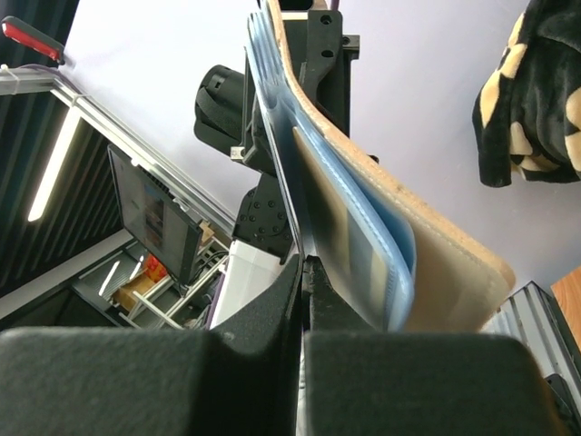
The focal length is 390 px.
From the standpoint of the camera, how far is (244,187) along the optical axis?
29.31 inches

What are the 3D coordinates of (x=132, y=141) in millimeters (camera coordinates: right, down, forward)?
(-300, -146, 768)

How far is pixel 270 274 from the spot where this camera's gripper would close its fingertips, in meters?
0.219

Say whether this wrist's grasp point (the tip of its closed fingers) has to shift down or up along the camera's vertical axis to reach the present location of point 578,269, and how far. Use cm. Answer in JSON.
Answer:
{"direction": "down", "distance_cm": 6.0}

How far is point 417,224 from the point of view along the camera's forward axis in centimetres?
9.8

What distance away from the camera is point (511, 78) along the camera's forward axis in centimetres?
43.5

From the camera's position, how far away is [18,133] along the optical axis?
8.928 ft

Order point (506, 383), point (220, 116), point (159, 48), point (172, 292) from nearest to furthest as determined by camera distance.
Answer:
point (506, 383) → point (220, 116) → point (159, 48) → point (172, 292)

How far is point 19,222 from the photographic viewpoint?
3.336m

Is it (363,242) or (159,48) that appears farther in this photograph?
(159,48)

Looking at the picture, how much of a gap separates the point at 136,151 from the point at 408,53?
52.5cm

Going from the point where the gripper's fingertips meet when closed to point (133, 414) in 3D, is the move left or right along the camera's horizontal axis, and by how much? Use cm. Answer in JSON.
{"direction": "left", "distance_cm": 1.8}

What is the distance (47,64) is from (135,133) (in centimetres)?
25.0

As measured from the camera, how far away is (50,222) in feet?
12.095

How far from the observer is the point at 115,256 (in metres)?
4.549

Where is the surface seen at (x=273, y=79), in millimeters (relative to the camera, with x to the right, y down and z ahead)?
(-5, -48, 135)

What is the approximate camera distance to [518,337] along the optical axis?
0.570m

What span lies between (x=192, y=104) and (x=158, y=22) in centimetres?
14.1

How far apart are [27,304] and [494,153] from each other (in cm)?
446.7

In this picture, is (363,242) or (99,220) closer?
(363,242)

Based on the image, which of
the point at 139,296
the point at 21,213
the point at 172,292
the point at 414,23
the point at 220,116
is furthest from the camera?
the point at 172,292

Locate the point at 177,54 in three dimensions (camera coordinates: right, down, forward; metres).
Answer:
(-0.193, -0.281, 0.688)

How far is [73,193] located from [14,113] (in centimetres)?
121.0

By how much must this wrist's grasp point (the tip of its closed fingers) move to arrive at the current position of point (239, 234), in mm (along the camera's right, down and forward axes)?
(-52, -3, 213)

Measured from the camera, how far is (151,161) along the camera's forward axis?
0.773m

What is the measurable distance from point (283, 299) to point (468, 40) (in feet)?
1.851

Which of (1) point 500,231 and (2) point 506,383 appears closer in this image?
(2) point 506,383
